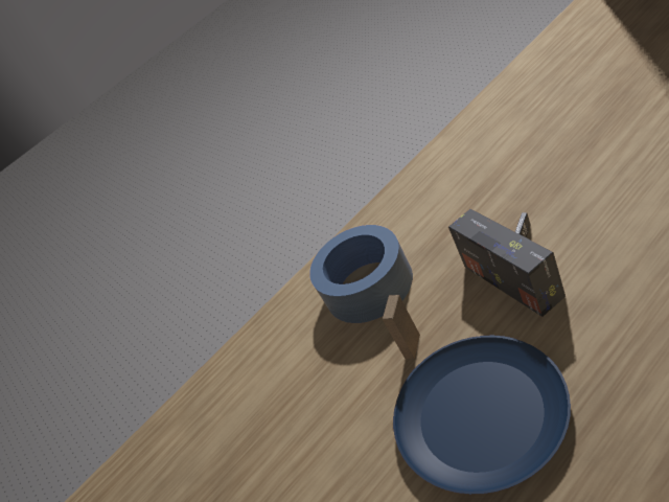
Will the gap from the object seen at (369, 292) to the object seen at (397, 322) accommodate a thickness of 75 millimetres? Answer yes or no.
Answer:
no
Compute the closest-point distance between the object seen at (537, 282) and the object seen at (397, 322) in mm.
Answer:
92
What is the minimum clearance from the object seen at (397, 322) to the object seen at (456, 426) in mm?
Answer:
20
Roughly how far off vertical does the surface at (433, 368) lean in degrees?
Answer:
65
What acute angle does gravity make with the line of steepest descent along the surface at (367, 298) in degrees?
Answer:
0
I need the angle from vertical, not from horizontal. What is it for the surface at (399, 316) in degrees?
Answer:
0
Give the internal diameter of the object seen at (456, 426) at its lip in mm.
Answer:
153
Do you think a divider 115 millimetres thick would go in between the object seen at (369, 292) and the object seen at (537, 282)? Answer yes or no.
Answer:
no
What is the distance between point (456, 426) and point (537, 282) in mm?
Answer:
151
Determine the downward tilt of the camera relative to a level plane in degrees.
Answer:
38
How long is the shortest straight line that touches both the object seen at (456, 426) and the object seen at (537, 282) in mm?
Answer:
40
